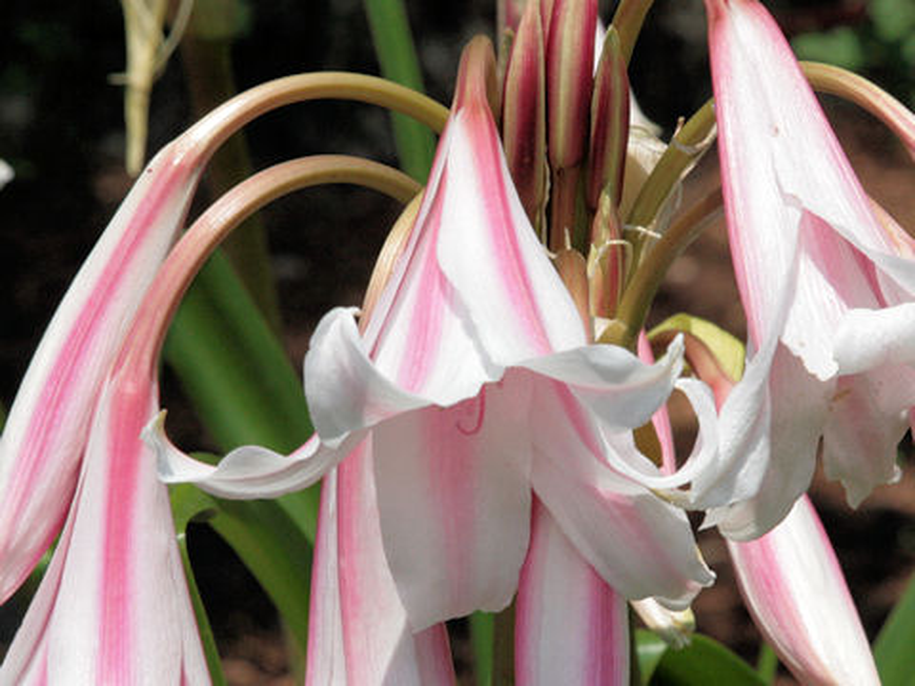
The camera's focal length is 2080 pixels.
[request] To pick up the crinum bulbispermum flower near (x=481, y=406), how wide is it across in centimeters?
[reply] 9.1
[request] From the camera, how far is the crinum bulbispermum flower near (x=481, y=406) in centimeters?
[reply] 37.7
